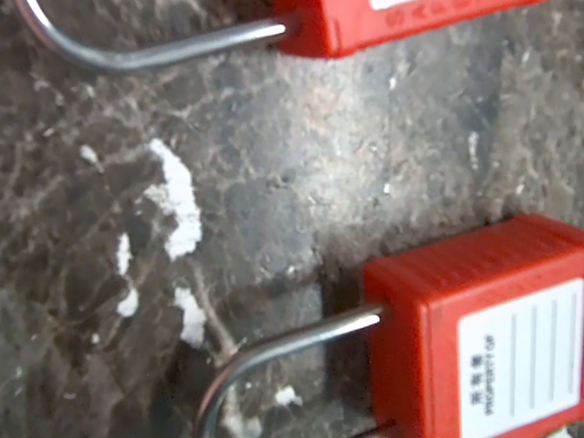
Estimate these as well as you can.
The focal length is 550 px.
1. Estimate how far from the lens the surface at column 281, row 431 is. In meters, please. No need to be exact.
About 0.12 meters from the camera.
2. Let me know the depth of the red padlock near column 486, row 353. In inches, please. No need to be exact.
Roughly 4 inches.
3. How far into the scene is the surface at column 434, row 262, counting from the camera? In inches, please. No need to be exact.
4 inches or so.
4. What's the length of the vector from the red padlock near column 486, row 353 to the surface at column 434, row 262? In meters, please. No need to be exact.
About 0.02 meters apart.
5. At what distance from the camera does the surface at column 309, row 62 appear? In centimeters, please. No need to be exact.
Its depth is about 10 centimeters.
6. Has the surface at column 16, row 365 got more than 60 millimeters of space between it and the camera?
yes
